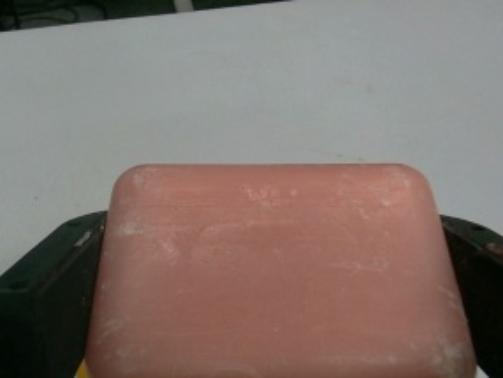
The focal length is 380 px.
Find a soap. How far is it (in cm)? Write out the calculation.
Position in the image: (278, 296)
Edge pixels: (97, 283), (454, 283)
Span in pixels = 454 − 97 = 357 px
True span ≈ 7.1 cm
Depth = focal length × true span ÷ span in pixels = 380 × 7.1 ÷ 357 = 7.6 cm
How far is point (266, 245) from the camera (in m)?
0.076
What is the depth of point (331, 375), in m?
0.066
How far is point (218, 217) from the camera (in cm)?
7.9
